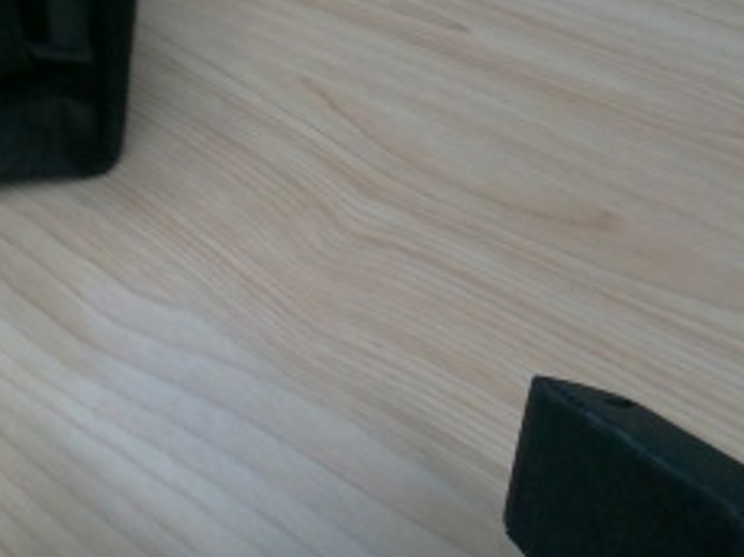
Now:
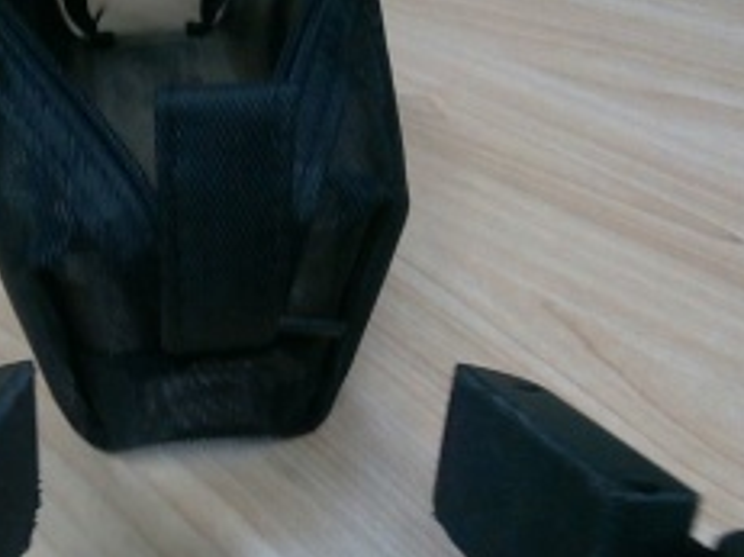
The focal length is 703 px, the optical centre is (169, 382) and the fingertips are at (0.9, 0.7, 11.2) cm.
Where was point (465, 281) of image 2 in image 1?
[244, 69]
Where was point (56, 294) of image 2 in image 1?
out of view
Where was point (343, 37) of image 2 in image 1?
out of view
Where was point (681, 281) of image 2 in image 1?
[413, 59]
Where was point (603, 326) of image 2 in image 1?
[347, 93]
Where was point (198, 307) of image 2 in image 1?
out of view
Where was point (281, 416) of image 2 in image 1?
[73, 153]
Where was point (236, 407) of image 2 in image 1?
[33, 142]
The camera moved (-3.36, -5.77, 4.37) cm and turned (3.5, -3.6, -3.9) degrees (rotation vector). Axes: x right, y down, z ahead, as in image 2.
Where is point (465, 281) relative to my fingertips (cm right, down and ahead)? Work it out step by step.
Match in image 1: (244, 69)
Lens distortion: small
Without the rotation = (244, 69) rotated by (-3.5, 3.6, 3.9) degrees = (306, 124)
Parallax in x = 306 − 465 = -159 px
Pixels from centre = 306 − 169 = 137 px
Depth = (focal length × move right − pixels from centre × move ahead) ÷ parallax = (703 × (-3.36) − 137 × 4.37) ÷ (-159) = (-2362.08 − 598.69) ÷ (-159) = -2960.77 ÷ (-159) = 18.6 cm
Right of the camera = (x − centre x) × depth ÷ focal length = (465 − 169) × 18.6 ÷ 703 = 7.8 cm
Down from the camera = (y − centre y) × depth ÷ focal length = (281 − 382) × 18.6 ÷ 703 = -2.7 cm
Offset = (right, down, depth) − fingertips = (7.8, -2.7, 18.6) − (0.9, 0.7, 11.2) = (6.9, -3.4, 7.4) cm
Between the fingers? no
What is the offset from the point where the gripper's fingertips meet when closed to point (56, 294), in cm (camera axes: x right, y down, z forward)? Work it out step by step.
Match in image 1: out of view, so can't triangulate
Depth by eye ≈ 11.4 cm
Right of the camera = (x − centre x) × depth ÷ focal length = (56 − 169) × 11.4 ÷ 703 = -1.8 cm
Down from the camera = (y − centre y) × depth ÷ focal length = (294 − 382) × 11.4 ÷ 703 = -1.4 cm
Offset = (right, down, depth) − fingertips = (-1.8, -1.4, 11.4) − (0.9, 0.7, 11.2) = (-2.7, -2.1, 0.2) cm
Between the fingers? no
